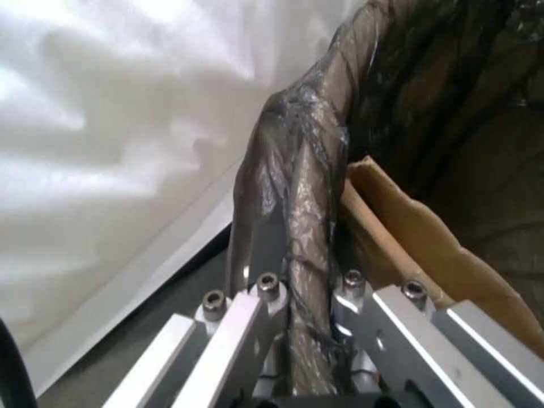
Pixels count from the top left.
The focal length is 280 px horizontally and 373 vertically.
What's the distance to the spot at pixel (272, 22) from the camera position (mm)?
246 mm
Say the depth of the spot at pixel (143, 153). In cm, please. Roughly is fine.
23 cm
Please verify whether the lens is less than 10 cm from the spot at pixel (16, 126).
Nope
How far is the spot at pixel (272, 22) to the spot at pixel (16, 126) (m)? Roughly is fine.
0.20 m
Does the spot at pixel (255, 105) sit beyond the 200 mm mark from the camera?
Yep
